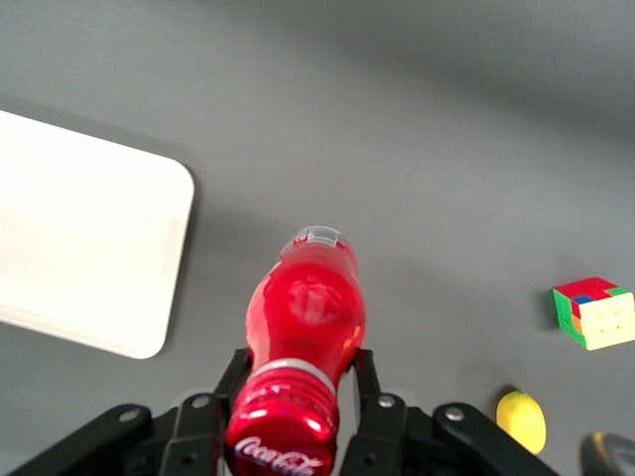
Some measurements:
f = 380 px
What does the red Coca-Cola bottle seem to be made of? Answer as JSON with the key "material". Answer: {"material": "plastic"}
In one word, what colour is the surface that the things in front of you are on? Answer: Grey
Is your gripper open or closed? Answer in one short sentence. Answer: It is closed around the red bottle, with the fingers held apart by it.
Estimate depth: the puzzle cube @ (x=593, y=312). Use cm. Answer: 41.9 cm
